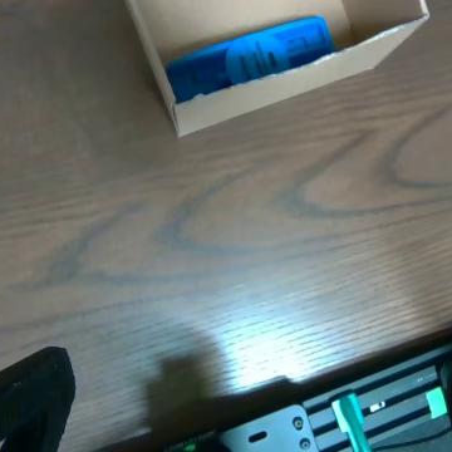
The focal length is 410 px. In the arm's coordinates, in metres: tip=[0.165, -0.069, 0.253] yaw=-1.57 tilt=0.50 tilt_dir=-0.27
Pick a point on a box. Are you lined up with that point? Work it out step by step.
Box: pixel (182, 25)
Where the gripper would land: (210, 273)
Gap right in the picture ≈ -0.027 m
Gap up in the picture ≈ 0.216 m
Picture right, in the arm's axes = (cos(yaw), sin(yaw)) = (cos(-1.57), sin(-1.57)) = (0.001, -1.000)
Picture up, in the arm's axes = (-sin(yaw), cos(yaw)) = (1.000, 0.001)
Move = gap right × picture right + gap up × picture up = -0.027 × (0.001, -1.000) + 0.216 × (1.000, 0.001) = (0.216, 0.027) m
New position = tip + move = (0.165, -0.069) + (0.216, 0.027) = (0.381, -0.042) m
Length of the move = √(0.216² + 0.027²) = 0.218 m
Lined up (within 0.02 m)? 0.218 ≥ 0.02, so no
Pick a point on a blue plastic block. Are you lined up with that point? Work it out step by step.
Blue plastic block: pixel (276, 49)
Where the gripper would land: (210, 273)
Gap right in the picture ≈ 0.052 m
Gap up in the picture ≈ 0.189 m
Picture right, in the arm's axes = (cos(yaw), sin(yaw)) = (cos(-1.57), sin(-1.57)) = (0.001, -1.000)
Picture up, in the arm's axes = (-sin(yaw), cos(yaw)) = (1.000, 0.001)
Move = gap right × picture right + gap up × picture up = 0.052 × (0.001, -1.000) + 0.189 × (1.000, 0.001) = (0.189, -0.052) m
New position = tip + move = (0.165, -0.069) + (0.189, -0.052) = (0.354, -0.121) m
Length of the move = √(0.189² + (-0.052)²) = 0.196 m
Lined up (within 0.02 m)? 0.196 ≥ 0.02, so no
